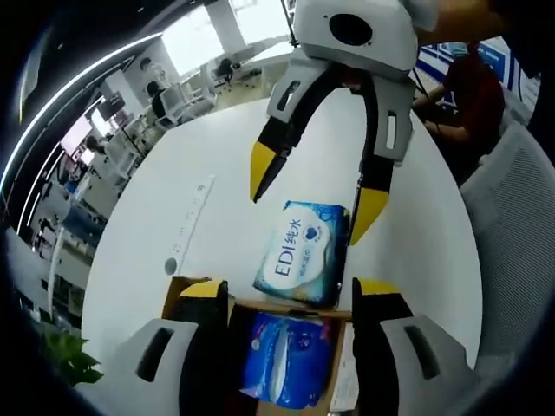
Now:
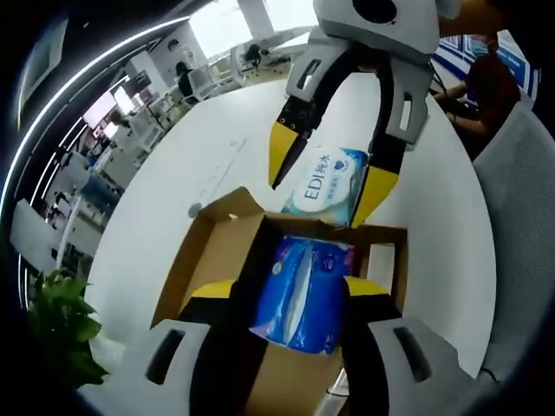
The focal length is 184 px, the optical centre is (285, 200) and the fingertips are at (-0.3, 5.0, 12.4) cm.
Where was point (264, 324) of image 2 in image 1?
[251, 387]
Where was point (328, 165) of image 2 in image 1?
[299, 233]
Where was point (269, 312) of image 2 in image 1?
[254, 379]
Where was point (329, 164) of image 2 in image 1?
[301, 232]
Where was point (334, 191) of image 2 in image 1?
[306, 267]
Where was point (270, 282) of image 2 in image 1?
[252, 356]
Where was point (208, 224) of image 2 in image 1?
[185, 287]
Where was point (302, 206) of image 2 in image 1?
[273, 283]
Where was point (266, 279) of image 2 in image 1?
[248, 352]
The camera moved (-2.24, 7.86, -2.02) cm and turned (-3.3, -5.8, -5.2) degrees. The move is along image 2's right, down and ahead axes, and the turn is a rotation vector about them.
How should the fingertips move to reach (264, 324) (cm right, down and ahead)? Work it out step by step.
Same point in image 1: (251, 387)
Lens distortion: too large to triangulate
Depth ≈ 16.3 cm
Right of the camera ≈ -2.3 cm
Down from the camera ≈ 13.2 cm
Offset = (right, down, depth) − fingertips = (-2.3, 13.2, 16.3) − (-0.3, 5.0, 12.4) = (-2.0, 8.2, 3.9) cm
If I closed now, would that point be between the fingertips? no
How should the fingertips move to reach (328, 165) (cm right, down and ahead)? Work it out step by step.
Same point in image 1: (299, 233)
Lens distortion: small
Corrected for the turn = (299, 233) rotated by (3.3, 5.8, 5.2) degrees = (315, 224)
Parallax in y = 224 − 165 = 59 px
Pixels from centre = 224 − 200 = 24 px
Depth = (focal length × move down − pixels from centre × move ahead) ÷ parallax = (184 × 7.86 − 24 × (-2.02)) ÷ 59 = (1446.24 − (-48.48)) ÷ 59 = 1494.72 ÷ 59 = 25.3 cm
Right of the camera ≈ 6.1 cm
Down from the camera ≈ -5.1 cm
Offset = (right, down, depth) − fingertips = (6.1, -5.1, 25.3) − (-0.3, 5.0, 12.4) = (6.4, -10.1, 12.9) cm
If I closed now, would that point be between the fingertips? no
